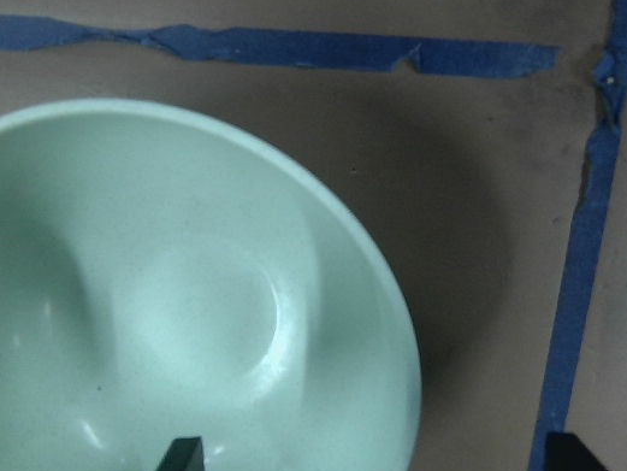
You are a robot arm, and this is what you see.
If I'm looking through this camera, how far away is pixel (491, 158)? [cm]
16.6 cm.

Which sits closer to the camera, pixel (408, 453) or pixel (161, 34), in this frame?
Pixel (408, 453).

i need the depth for pixel (160, 193)
[cm]
16.2 cm.

please estimate depth for pixel (147, 434)
[cm]
18.4 cm.

What distance separates pixel (586, 159) from the camera? [cm]
16.4 cm.

How far from the camera would you say pixel (465, 347) is? [cm]
18.2 cm.

Straight-line distance, pixel (408, 453) to pixel (586, 159)? [cm]
10.1 cm.

